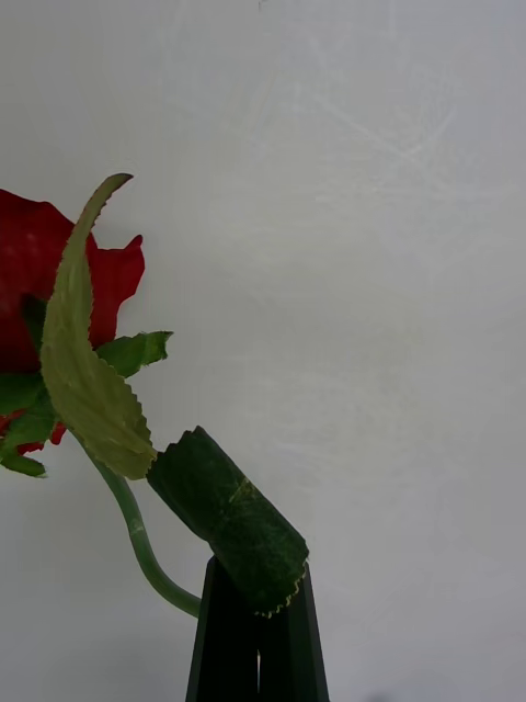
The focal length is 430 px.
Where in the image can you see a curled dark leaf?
(228, 518)

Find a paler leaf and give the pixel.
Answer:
(88,374)

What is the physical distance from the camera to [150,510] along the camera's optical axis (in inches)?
8.61

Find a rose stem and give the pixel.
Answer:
(140, 545)

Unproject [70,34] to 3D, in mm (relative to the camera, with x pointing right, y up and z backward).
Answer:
(-65, 108, -144)

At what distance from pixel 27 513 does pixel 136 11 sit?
0.711ft

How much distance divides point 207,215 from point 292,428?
0.11 metres

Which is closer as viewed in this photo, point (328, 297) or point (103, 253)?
point (103, 253)

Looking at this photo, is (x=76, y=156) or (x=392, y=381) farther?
(x=392, y=381)

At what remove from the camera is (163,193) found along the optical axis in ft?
0.55

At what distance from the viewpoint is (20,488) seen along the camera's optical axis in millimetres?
201

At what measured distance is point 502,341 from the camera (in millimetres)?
221

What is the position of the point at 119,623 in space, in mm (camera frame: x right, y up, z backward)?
(-80, -156, -243)

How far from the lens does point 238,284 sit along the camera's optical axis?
0.608 feet

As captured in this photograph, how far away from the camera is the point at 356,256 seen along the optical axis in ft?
0.62

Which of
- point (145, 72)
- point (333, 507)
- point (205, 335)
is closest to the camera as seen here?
point (145, 72)

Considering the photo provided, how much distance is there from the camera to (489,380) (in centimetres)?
22.8

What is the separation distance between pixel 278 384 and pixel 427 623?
222 mm

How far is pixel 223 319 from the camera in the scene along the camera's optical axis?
190 millimetres

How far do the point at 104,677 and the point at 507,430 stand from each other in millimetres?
280
